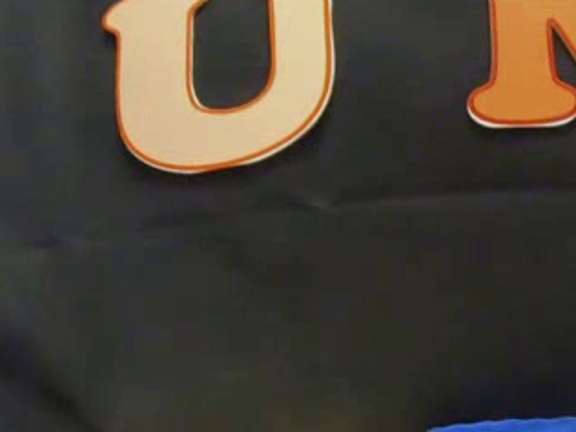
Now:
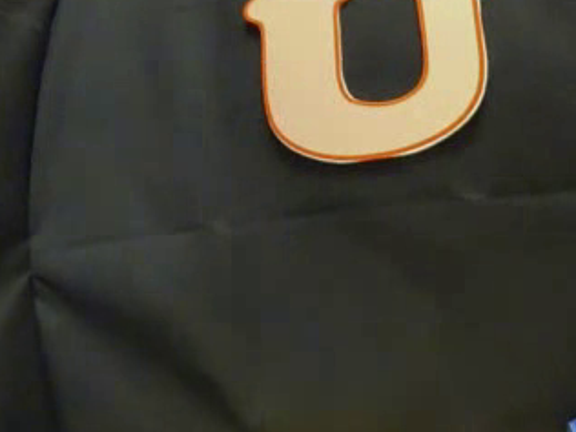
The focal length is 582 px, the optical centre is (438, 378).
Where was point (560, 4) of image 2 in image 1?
[419, 0]
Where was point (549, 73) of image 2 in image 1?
[402, 72]
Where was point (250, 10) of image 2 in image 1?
[109, 18]
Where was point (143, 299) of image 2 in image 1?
[2, 318]
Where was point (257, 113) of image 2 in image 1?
[111, 124]
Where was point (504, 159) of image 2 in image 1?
[353, 163]
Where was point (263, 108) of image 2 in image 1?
[115, 119]
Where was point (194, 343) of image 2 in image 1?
[52, 361]
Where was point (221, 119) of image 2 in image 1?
[79, 131]
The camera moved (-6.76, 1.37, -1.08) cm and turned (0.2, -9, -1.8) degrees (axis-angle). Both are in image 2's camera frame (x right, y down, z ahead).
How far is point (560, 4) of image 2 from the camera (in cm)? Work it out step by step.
Same point in image 1: (419, 0)
Lens distortion: too large to triangulate
Depth ~ 52.5 cm
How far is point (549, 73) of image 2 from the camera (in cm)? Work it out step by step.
Same point in image 1: (402, 72)
Lens distortion: too large to triangulate
Depth ~ 55.6 cm
